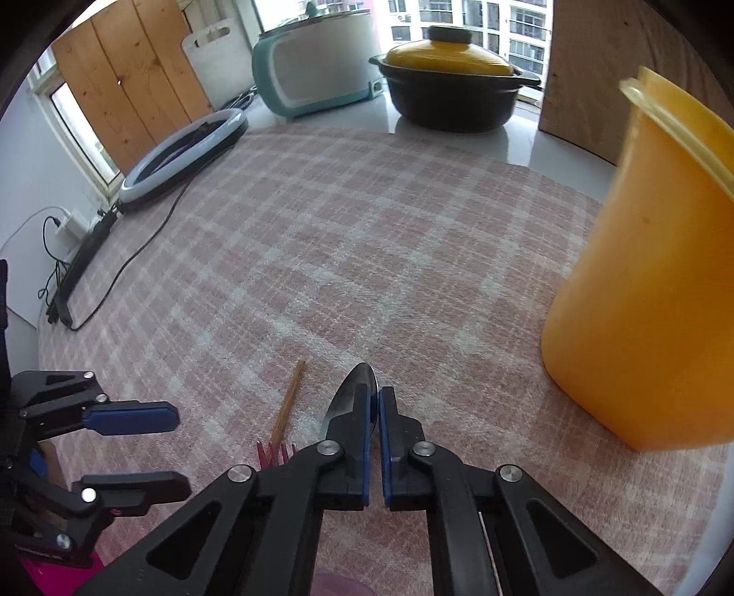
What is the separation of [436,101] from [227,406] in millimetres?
317

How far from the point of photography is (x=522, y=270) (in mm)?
159

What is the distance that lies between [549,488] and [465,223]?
0.571 ft

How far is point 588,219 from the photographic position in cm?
17.1

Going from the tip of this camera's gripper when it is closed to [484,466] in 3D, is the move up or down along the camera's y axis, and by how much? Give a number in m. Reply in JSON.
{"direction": "down", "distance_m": 0.035}

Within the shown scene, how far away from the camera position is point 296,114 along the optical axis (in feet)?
1.019

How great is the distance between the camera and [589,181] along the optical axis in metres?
0.197

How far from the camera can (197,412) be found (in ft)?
0.485

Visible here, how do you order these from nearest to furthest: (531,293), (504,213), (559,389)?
(559,389) < (531,293) < (504,213)

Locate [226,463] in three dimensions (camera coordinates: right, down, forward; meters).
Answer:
(-0.082, 0.083, 0.132)

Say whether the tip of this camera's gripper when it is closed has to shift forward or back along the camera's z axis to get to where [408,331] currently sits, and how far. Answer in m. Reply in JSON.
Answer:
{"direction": "forward", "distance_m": 0.023}

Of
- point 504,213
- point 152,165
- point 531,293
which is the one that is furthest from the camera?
point 152,165

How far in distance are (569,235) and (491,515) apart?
197mm

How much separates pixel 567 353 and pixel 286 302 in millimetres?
160

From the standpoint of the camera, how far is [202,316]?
18.0 cm

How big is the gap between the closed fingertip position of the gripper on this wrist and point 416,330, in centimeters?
4.5

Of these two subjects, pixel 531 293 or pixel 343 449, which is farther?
pixel 531 293

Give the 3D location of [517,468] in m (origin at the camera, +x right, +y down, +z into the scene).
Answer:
(0.044, 0.044, 0.066)

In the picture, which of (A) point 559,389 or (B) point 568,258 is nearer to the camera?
(A) point 559,389

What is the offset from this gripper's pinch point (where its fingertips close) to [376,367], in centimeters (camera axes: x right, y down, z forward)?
(0.3, -1.1, 1.7)

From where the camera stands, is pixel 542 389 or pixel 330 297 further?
pixel 330 297

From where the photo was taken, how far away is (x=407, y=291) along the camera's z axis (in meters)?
0.164

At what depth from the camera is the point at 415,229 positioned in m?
0.185

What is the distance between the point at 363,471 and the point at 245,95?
27.57 inches

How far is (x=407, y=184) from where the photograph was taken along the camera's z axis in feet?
0.686

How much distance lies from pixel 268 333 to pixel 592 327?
0.551 feet

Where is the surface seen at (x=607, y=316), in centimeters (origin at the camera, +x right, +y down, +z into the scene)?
(8.2, -0.1, 7.1)
